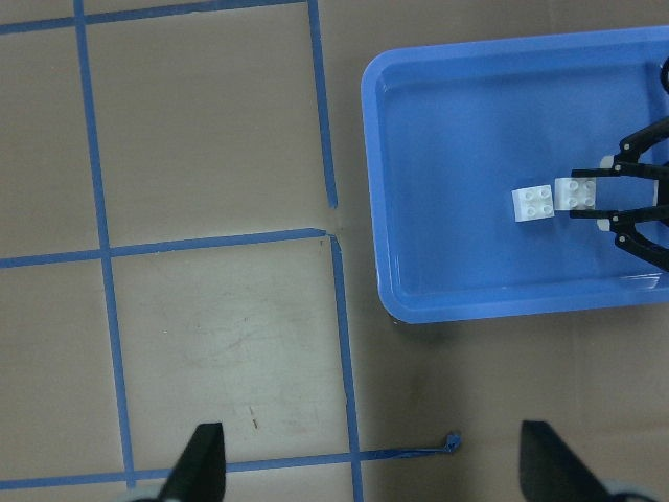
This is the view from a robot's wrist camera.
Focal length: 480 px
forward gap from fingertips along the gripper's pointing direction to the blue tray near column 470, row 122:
35 centimeters
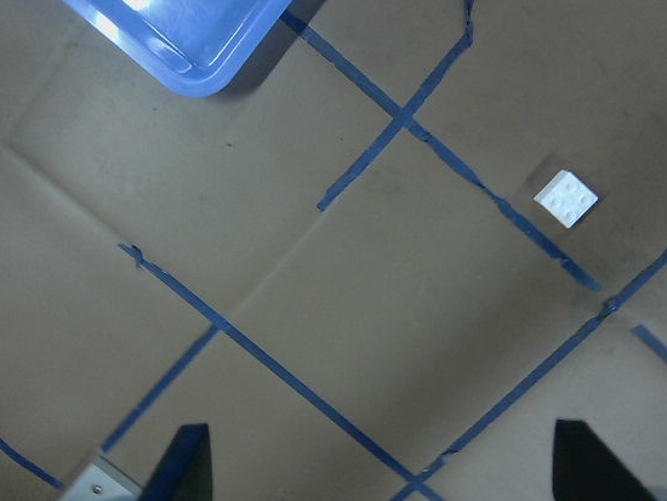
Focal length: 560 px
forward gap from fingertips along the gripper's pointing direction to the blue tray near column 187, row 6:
31 centimeters
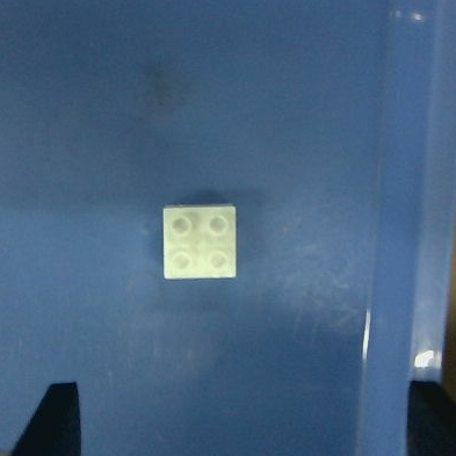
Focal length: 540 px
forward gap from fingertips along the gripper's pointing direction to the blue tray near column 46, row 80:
14 centimeters
